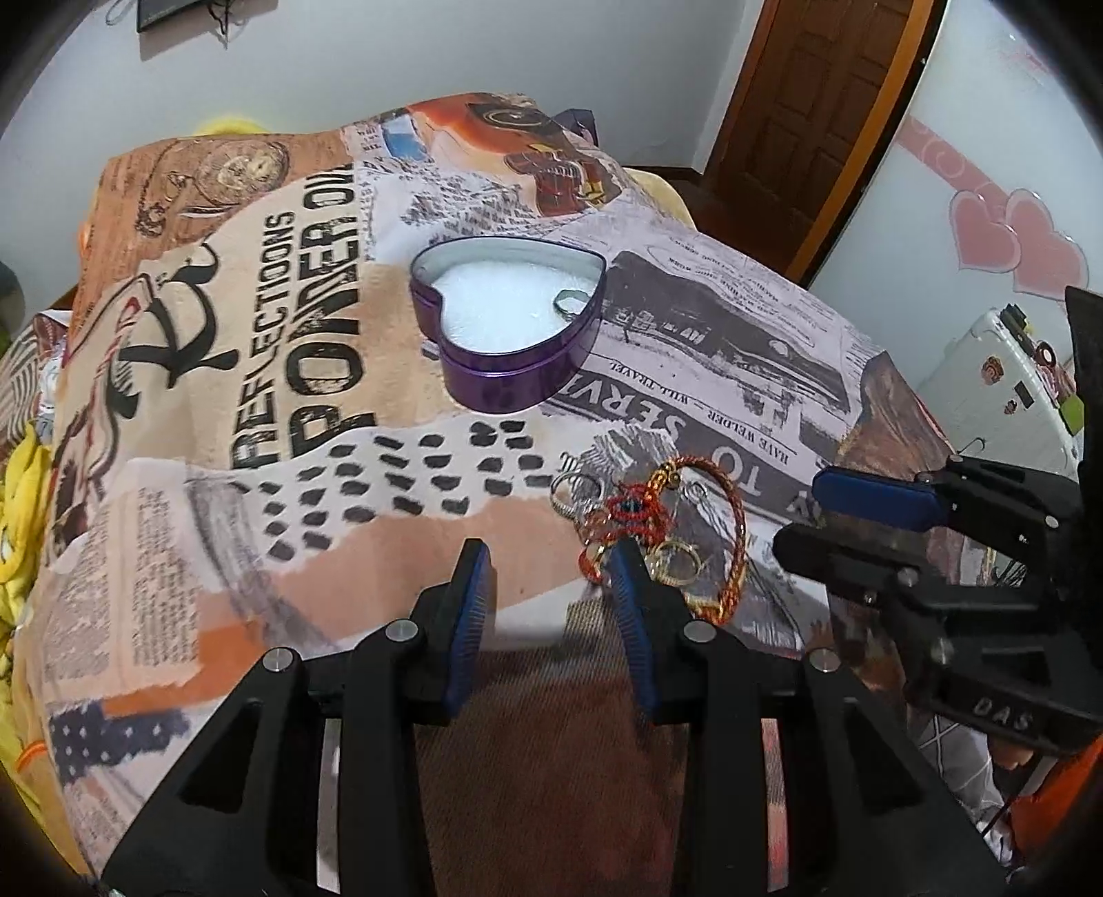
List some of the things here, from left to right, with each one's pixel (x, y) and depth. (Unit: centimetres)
- purple heart-shaped box: [525, 377]; 17.3 cm
- red gold bracelet: [637, 510]; 15.8 cm
- metal ring: [659, 573]; 14.4 cm
- yellow cloth: [669, 200]; 46.7 cm

